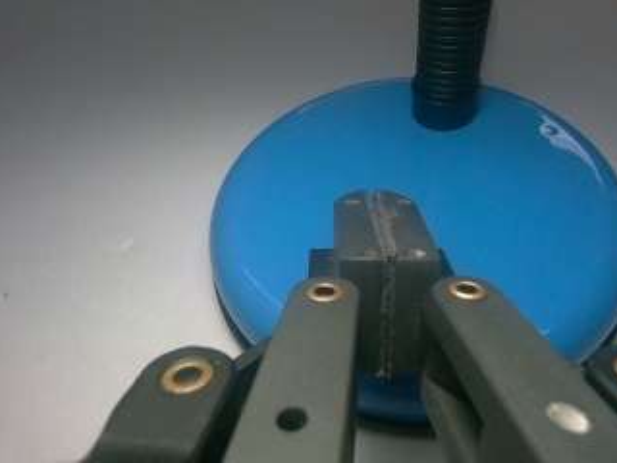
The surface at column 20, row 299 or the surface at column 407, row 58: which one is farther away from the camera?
the surface at column 407, row 58
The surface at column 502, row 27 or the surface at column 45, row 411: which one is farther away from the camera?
the surface at column 502, row 27
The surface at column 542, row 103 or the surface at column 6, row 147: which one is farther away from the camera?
the surface at column 6, row 147
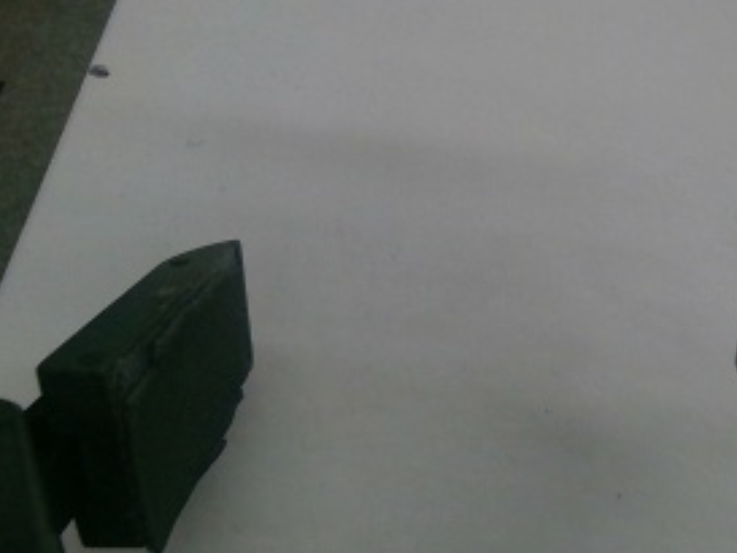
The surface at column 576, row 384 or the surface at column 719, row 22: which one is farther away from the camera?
the surface at column 719, row 22
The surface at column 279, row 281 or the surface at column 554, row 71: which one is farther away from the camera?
the surface at column 554, row 71
